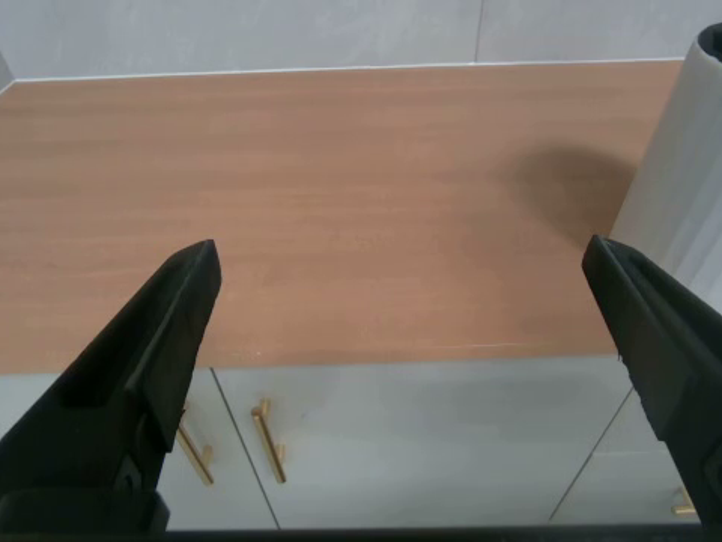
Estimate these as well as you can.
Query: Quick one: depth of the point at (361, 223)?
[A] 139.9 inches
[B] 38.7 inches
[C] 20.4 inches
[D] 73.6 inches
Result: [C] 20.4 inches
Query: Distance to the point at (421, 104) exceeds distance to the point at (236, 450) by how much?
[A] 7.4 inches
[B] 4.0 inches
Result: [A] 7.4 inches
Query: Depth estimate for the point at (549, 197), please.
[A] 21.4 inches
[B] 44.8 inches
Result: [A] 21.4 inches
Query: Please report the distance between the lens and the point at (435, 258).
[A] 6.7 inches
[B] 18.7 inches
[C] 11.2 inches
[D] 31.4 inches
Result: [B] 18.7 inches
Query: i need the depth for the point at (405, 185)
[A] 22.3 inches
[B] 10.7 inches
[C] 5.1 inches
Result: [A] 22.3 inches
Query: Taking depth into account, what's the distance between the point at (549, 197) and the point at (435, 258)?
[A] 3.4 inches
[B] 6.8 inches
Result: [B] 6.8 inches
